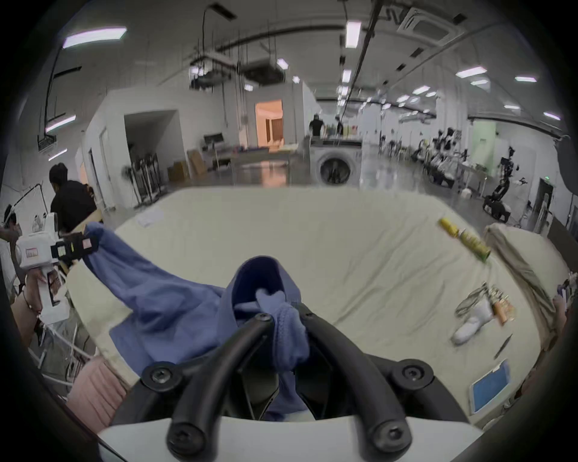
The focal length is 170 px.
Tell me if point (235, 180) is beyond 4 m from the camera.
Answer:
No.
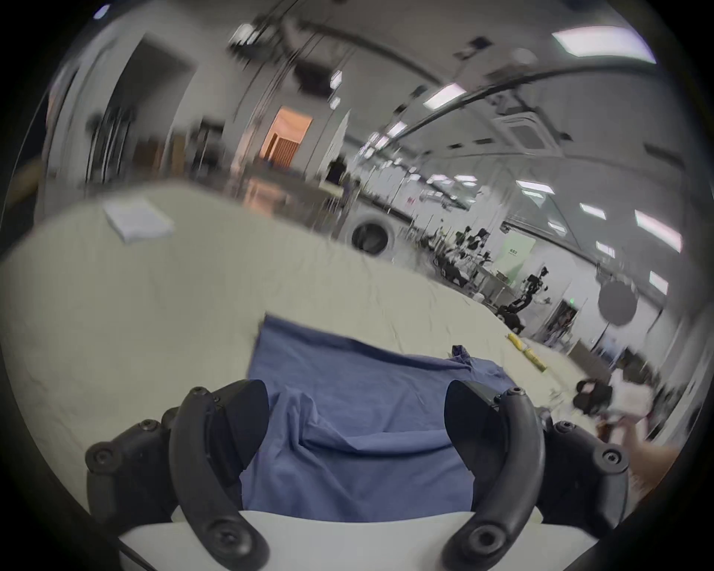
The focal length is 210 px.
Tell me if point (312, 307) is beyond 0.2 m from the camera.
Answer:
Yes.
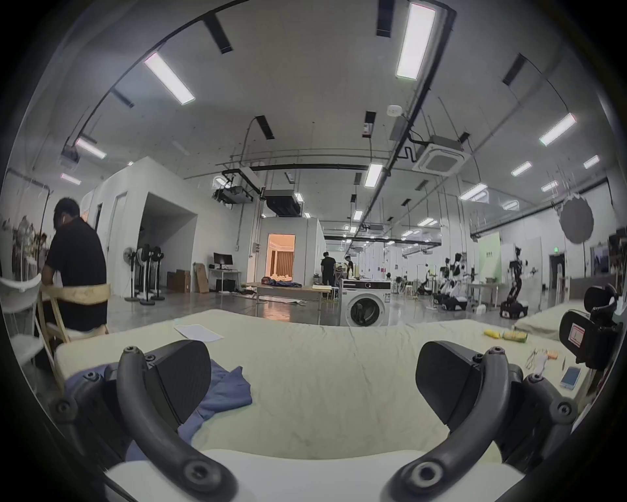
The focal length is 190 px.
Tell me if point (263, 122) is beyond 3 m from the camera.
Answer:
Yes.
